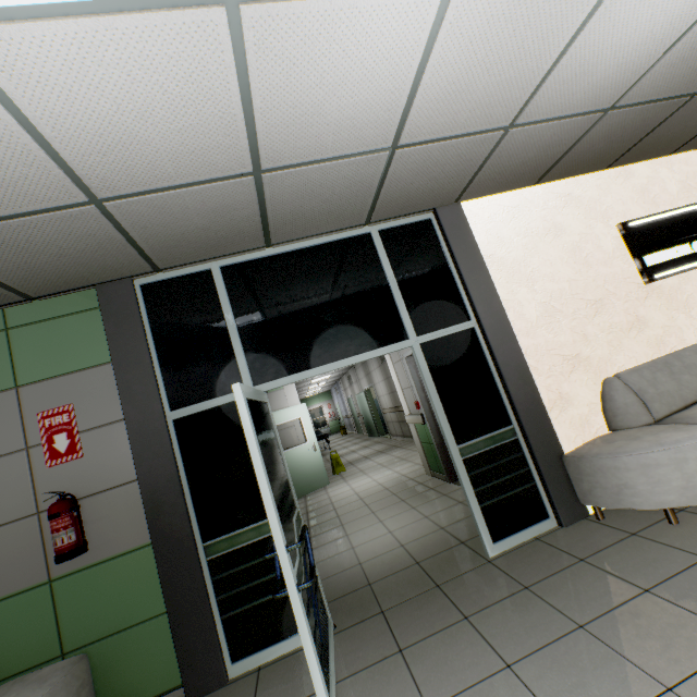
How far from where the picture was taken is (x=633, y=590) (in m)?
2.17

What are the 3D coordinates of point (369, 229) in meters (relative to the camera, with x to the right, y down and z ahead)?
(0.22, -1.22, 3.57)

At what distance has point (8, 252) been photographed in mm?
2305

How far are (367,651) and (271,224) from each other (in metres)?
3.30

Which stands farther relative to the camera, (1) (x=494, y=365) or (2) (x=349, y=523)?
(2) (x=349, y=523)

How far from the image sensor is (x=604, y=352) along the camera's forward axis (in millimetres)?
3613

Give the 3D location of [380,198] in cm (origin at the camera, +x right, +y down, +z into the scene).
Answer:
(29, -135, 314)

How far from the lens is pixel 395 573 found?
10.9 ft

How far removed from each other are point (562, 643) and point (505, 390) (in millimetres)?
1916

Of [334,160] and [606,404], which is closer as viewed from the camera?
[334,160]

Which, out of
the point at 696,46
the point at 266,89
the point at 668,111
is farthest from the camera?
the point at 668,111

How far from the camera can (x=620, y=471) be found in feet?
9.20

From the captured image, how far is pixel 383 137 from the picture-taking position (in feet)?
7.89

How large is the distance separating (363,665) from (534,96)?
409 centimetres

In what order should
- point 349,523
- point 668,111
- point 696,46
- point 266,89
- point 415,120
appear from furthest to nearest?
1. point 349,523
2. point 668,111
3. point 696,46
4. point 415,120
5. point 266,89

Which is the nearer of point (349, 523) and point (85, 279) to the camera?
point (85, 279)

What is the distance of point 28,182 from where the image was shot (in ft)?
6.13

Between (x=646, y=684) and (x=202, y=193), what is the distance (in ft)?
11.8

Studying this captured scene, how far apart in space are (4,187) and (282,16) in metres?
1.68

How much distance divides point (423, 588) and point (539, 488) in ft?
4.59

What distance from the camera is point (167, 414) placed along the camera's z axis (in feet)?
9.59

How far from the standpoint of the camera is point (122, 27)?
136cm

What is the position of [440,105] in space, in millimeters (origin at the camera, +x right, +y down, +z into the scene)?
(603, -1595, 2283)
